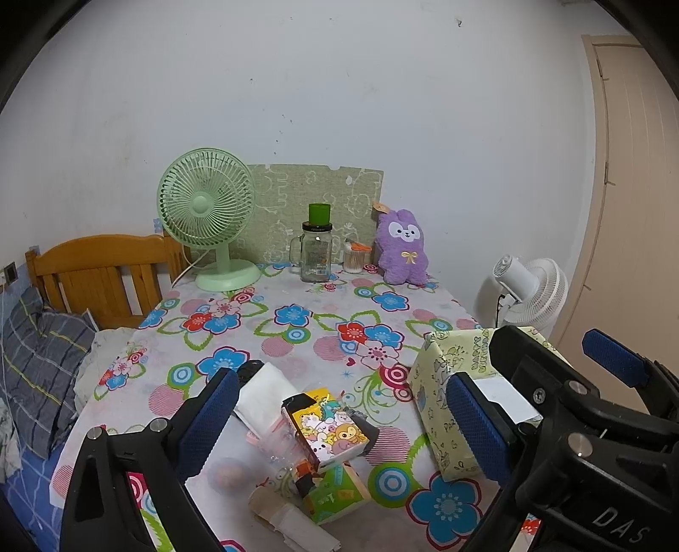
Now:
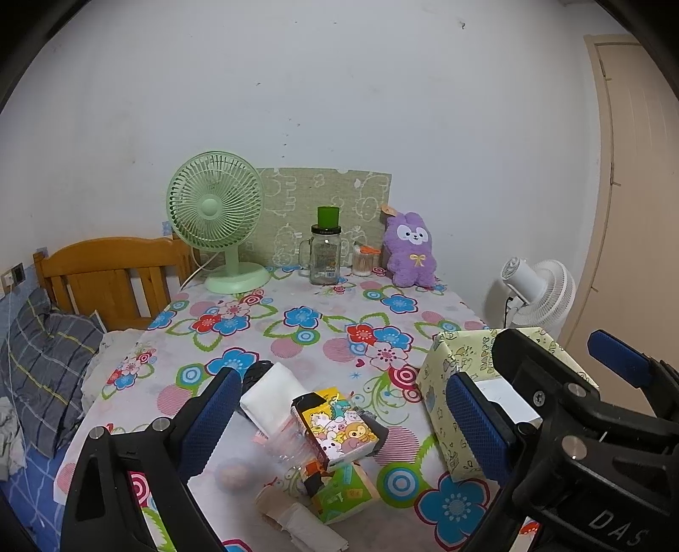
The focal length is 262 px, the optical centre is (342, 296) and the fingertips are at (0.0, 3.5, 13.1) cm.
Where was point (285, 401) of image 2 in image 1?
[276, 401]
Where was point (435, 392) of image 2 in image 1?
[426, 392]
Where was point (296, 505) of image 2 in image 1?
[288, 506]
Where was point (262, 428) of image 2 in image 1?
[252, 429]
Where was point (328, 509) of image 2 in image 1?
[320, 510]
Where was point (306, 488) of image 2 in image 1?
[297, 489]
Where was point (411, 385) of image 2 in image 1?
[402, 384]
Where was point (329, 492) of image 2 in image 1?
[320, 493]
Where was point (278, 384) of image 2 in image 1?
[269, 385]
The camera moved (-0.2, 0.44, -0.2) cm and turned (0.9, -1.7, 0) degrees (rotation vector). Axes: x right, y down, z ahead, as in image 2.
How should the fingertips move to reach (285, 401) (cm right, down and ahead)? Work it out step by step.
Match in image 1: (276, 401)
Lens distortion: small
Corrected for the turn = (276, 401) rotated by (-0.9, 1.7, 0) degrees = (284, 405)
Disparity in y = 405 - 401 = 4 px, too small to triangulate
Estimated depth ≈ 24.9 cm
Right of the camera ≈ -5.8 cm
Down from the camera ≈ 10.7 cm
From the fingertips = (right, down, depth) - fingertips = (-5.8, 10.7, 24.9) - (0.0, 3.5, 13.1) = (-5.8, 7.2, 11.8) cm
Between the fingers? no
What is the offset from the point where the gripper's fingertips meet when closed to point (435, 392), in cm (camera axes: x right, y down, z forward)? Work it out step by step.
Match in image 1: (426, 392)
Lens distortion: small
Corrected for the turn = (426, 392) rotated by (-0.9, 1.7, 0) degrees = (435, 398)
Disparity in y = 398 - 392 = 6 px, too small to triangulate
Estimated depth ≈ 27.7 cm
Right of the camera ≈ 10.9 cm
Down from the camera ≈ 11.2 cm
From the fingertips = (right, down, depth) - fingertips = (10.9, 11.2, 27.7) - (0.0, 3.5, 13.1) = (10.9, 7.7, 14.6) cm
Between the fingers? no
